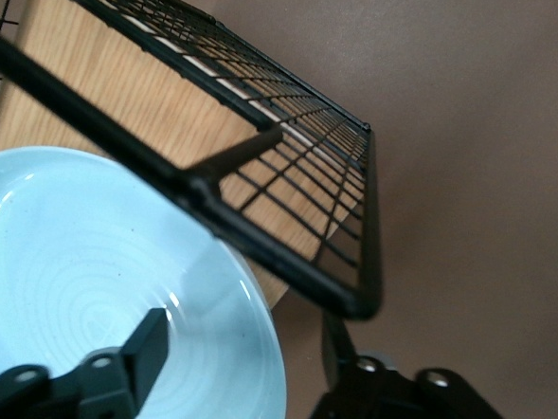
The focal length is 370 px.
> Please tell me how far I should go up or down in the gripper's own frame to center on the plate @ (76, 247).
up 0.034 meters
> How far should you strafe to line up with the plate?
left 0.079 meters
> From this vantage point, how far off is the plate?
0.168 meters
